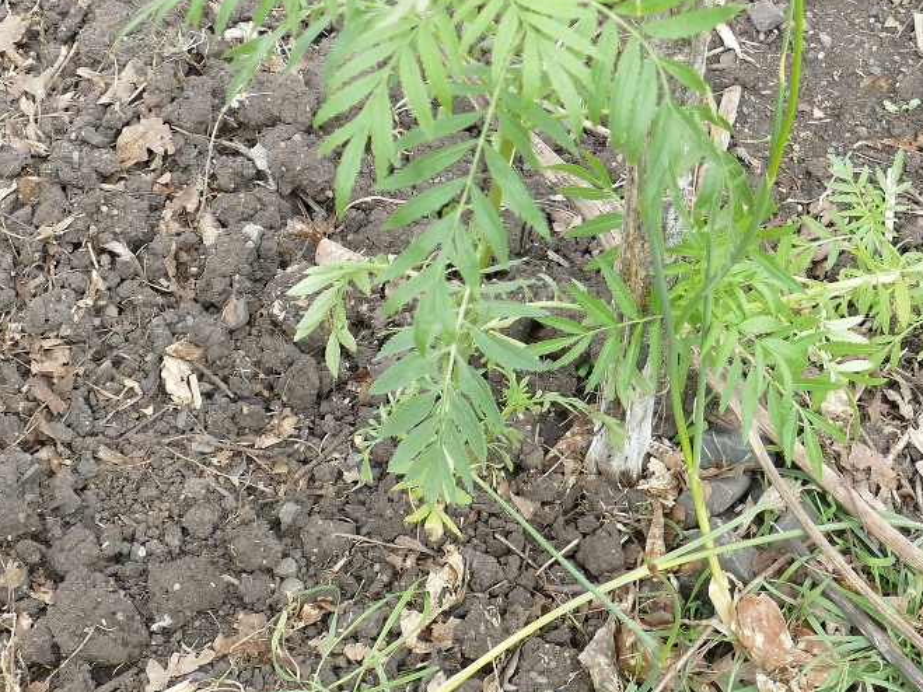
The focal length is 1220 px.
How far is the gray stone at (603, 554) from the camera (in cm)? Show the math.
Endpoints: (578, 561), (621, 538)
Actual span ≈ 10.9 cm
Span in pixels = √((621 - 578)² + (561 - 538)²) = 49 px
Distance = focal length · actual span / span in pixels = 1220 · 10.9 / 49 = 271.4 cm
